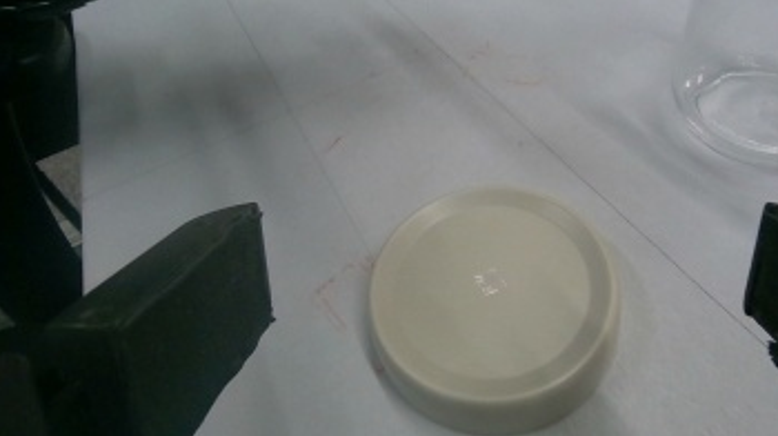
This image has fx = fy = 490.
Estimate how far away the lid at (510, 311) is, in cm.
15.5
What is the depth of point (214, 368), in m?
0.069
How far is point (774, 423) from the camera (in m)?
0.140
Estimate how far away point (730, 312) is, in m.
0.163
